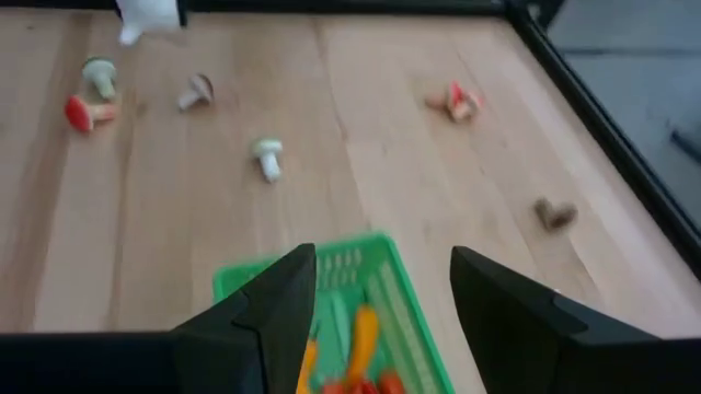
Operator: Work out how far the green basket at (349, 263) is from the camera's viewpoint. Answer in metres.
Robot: 0.243 m
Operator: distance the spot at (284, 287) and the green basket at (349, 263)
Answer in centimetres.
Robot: 17.0 cm
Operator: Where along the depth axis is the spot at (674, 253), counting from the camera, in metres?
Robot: 0.344 m
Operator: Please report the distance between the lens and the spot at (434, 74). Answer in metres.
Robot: 0.427 m
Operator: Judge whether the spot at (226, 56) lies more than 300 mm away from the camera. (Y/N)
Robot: Y
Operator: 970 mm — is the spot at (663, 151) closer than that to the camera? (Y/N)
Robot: N
